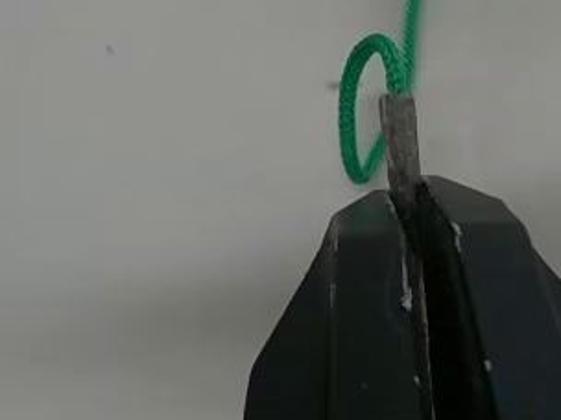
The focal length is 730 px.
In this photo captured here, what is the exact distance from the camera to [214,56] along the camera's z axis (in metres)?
0.129

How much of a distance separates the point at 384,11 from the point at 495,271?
70 mm

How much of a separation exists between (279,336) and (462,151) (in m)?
0.062

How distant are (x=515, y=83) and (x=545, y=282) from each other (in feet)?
0.203

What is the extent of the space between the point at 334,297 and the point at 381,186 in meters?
0.052

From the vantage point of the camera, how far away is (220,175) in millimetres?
125

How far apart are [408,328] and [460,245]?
1.2 cm

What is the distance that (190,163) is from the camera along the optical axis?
127 mm

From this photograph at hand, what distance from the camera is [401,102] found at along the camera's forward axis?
11.6 centimetres

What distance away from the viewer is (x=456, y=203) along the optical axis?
0.084m

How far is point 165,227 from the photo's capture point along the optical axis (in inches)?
4.93

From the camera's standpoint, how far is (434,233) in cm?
8.3

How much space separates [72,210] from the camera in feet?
0.421

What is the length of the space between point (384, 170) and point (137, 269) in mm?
45

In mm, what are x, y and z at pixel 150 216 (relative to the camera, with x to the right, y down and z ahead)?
(-22, 1, 126)

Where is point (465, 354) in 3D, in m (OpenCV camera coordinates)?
(0.017, 0.013, 0.066)

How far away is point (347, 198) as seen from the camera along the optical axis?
4.72 inches

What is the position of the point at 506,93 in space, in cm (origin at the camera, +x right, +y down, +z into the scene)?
(3.9, -2.0, 12.2)
